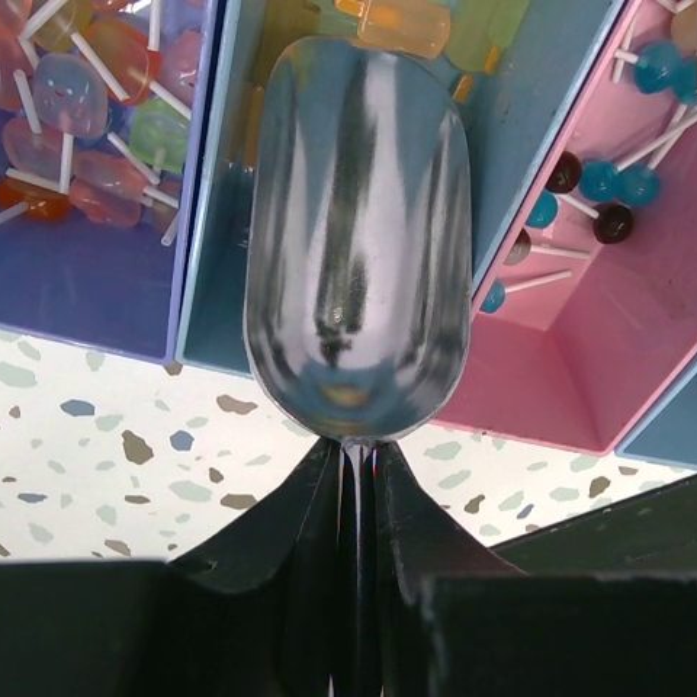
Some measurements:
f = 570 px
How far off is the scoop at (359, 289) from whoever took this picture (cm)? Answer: The z-distance from the camera to the scoop at (359, 289) is 12.8 centimeters.
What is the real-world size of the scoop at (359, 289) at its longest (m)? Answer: At its longest, the scoop at (359, 289) measures roughly 0.089 meters.
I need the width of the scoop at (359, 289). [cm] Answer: To fit around the scoop at (359, 289), the fingers should spread 5.3 centimeters.
